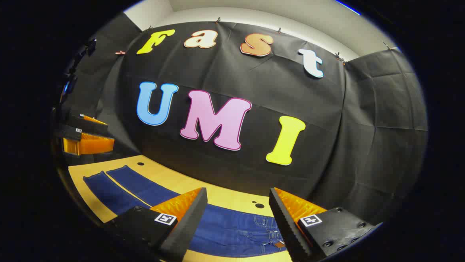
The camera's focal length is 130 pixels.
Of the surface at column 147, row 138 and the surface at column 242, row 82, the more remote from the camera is the surface at column 147, row 138.
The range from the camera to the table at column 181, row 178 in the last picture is 72.8 cm.
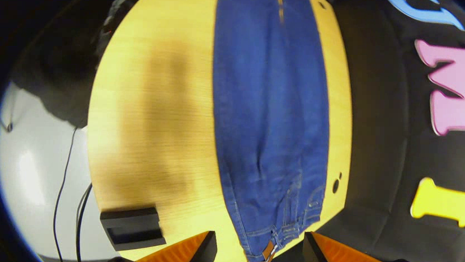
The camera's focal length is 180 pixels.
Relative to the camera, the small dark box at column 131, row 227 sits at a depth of 15.9 cm.
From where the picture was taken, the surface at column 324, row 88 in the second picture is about 45.3 cm away.
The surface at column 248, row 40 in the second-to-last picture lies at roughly 59.6 cm from the camera.
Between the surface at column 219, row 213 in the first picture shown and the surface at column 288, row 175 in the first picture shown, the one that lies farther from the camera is the surface at column 288, row 175 in the first picture shown.
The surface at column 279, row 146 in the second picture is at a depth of 31.6 cm.
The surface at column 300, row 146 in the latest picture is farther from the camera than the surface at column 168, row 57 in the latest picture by 14.1 cm.
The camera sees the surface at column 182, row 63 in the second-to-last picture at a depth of 64.3 cm.
